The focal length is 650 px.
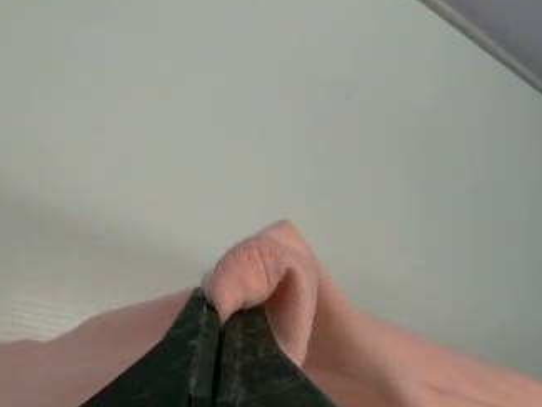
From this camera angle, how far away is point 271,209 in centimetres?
61.3

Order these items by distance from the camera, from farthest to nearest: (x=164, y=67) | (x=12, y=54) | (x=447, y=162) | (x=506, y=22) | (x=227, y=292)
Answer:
(x=506, y=22), (x=447, y=162), (x=164, y=67), (x=12, y=54), (x=227, y=292)

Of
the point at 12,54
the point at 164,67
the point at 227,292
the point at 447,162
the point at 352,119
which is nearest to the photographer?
the point at 227,292

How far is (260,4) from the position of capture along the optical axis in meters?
0.666

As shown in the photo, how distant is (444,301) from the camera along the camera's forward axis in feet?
2.459

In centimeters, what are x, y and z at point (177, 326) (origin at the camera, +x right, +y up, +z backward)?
(-1.7, -2.2, -11.7)

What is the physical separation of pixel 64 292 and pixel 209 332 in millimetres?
385

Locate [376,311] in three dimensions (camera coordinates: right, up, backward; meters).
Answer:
(0.109, -0.112, -0.674)

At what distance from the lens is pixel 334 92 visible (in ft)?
2.318

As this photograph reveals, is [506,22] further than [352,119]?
Yes

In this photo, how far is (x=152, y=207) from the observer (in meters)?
0.532

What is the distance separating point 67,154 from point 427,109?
479 mm

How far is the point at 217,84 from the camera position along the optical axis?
60.4 cm

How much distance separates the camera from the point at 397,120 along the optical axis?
30.22 inches

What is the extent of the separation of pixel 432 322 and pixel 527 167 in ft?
1.122

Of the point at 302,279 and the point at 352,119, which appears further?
the point at 352,119

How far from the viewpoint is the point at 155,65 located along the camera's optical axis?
0.566m

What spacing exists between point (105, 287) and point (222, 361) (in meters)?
0.408

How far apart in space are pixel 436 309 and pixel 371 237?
0.125 m

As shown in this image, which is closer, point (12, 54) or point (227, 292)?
point (227, 292)

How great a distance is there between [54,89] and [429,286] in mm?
458

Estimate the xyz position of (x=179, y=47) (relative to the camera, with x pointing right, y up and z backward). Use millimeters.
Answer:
(-82, 139, -586)

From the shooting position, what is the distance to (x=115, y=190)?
51.3cm
